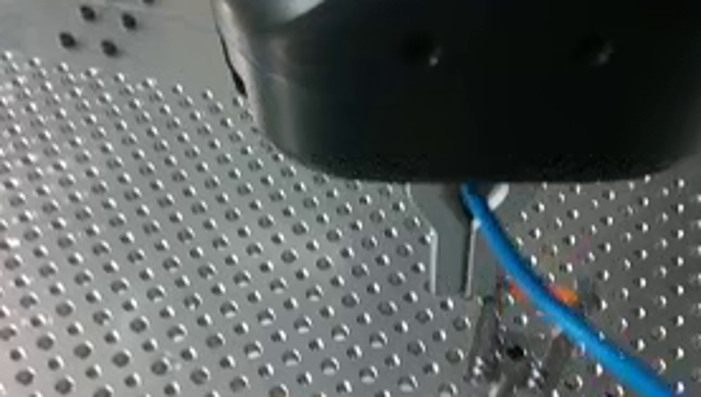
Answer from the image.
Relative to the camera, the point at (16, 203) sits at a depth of 456 mm.
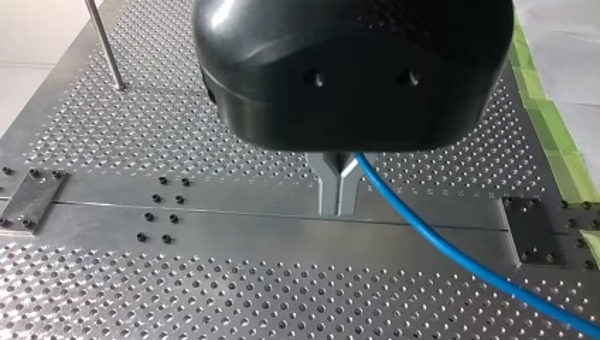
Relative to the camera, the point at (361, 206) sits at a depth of 556 mm.
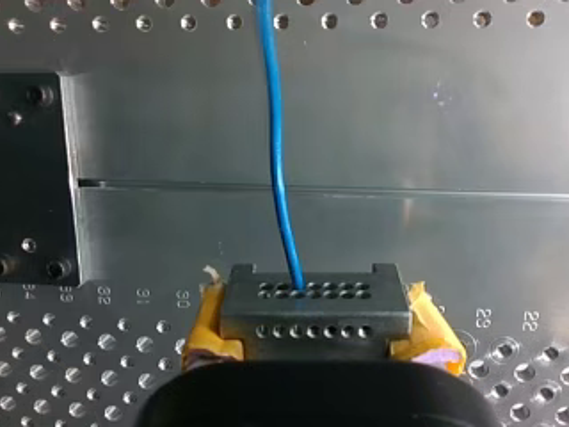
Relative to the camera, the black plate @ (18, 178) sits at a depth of 257 mm.
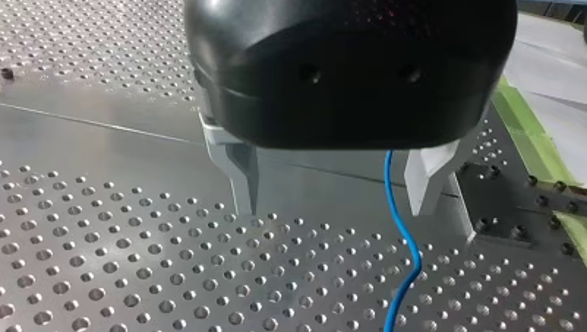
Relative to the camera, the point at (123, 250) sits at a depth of 280 mm.
